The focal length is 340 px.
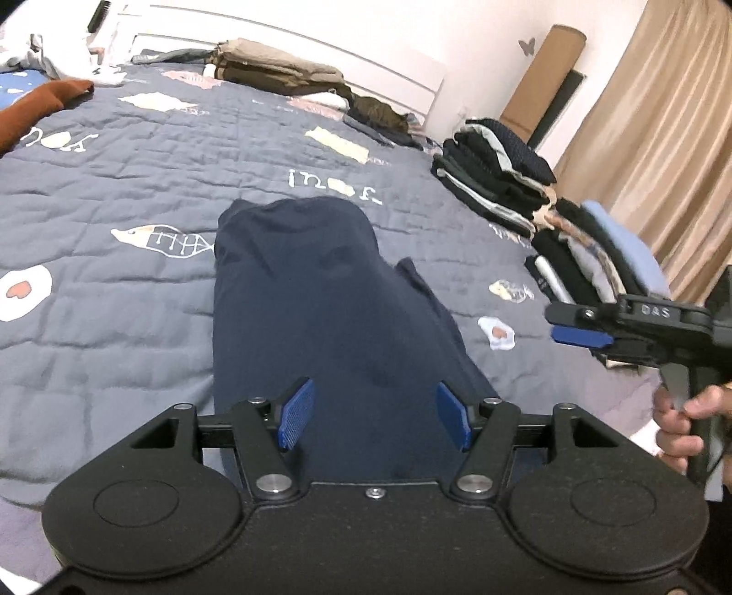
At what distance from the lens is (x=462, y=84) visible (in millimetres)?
1799

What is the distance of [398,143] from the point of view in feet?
4.25

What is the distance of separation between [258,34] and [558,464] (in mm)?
1865

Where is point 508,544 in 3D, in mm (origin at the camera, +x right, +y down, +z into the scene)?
(22, 40, 43)

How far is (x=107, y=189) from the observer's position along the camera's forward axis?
1.003 feet

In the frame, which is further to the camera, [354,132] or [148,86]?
[354,132]

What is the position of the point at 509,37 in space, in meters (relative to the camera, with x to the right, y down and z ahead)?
(0.893, -1.752, 1.630)

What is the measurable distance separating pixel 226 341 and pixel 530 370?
375 mm

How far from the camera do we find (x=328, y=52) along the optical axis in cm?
140.3

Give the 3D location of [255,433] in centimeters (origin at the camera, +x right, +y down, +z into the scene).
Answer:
(-3.1, 3.4, 7.9)

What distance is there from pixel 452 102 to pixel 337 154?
1.50 m

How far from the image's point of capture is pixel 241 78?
3.643ft

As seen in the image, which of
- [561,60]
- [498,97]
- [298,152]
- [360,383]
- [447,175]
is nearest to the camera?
[360,383]

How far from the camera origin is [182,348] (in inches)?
8.80

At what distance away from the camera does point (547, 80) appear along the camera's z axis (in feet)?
5.32

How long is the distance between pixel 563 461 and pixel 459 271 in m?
0.53

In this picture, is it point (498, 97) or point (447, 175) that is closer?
point (447, 175)

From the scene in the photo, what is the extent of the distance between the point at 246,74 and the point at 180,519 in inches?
59.94

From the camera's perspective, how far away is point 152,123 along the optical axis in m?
0.50

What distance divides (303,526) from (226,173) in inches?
20.67

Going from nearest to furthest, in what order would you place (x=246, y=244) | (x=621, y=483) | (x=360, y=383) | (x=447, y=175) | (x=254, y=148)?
1. (x=621, y=483)
2. (x=360, y=383)
3. (x=246, y=244)
4. (x=254, y=148)
5. (x=447, y=175)

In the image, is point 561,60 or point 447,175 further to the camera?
point 561,60

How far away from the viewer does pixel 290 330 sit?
0.823 ft
